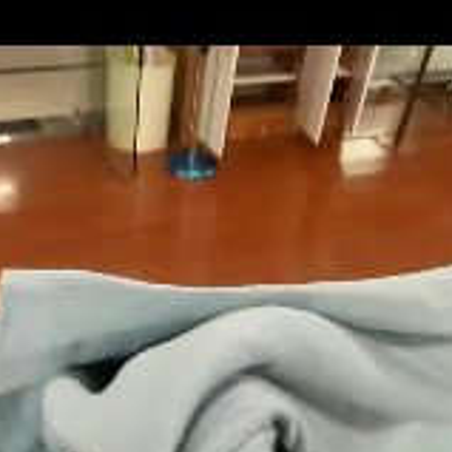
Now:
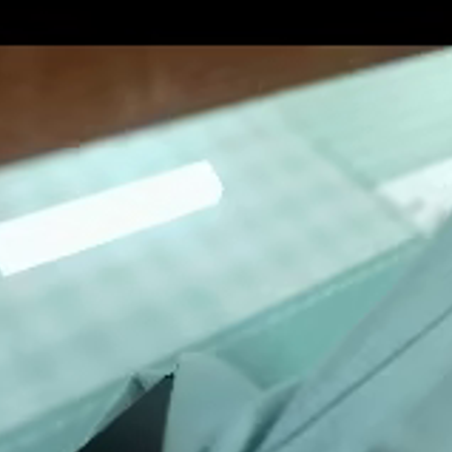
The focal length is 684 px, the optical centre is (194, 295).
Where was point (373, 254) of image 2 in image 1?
out of view
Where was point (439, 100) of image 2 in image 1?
out of view
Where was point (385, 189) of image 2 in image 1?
out of view
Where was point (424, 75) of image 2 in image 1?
out of view
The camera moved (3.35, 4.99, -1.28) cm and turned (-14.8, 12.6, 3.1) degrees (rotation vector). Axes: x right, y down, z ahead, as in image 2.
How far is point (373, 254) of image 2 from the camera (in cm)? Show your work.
Same point in image 1: out of view, so can't triangulate
Depth ≈ 100.2 cm
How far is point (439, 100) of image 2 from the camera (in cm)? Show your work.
Same point in image 1: out of view, so can't triangulate
Depth ≈ 132.6 cm
